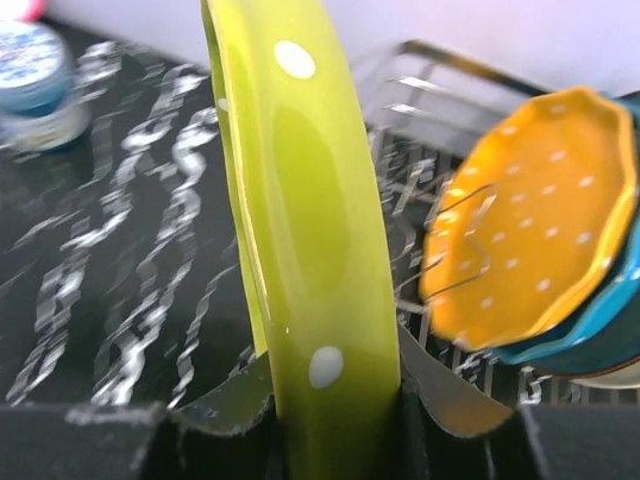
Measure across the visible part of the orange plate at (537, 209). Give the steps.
Real span: about 18.3 cm
Edge pixels: (464, 347), (599, 96)
Apparent span = sqrt((599 - 464)^2 + (347 - 96)^2) = 285 px
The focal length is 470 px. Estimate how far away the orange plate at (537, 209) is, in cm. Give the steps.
Distance = focal length * real span / apparent span = 470 * 18.3 / 285 = 30.2 cm
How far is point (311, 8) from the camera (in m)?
0.086
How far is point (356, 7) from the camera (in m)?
0.357
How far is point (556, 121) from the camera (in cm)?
32.1
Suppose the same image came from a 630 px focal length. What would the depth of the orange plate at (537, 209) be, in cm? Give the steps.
Distance = focal length * real span / apparent span = 630 * 18.3 / 285 = 40.5 cm
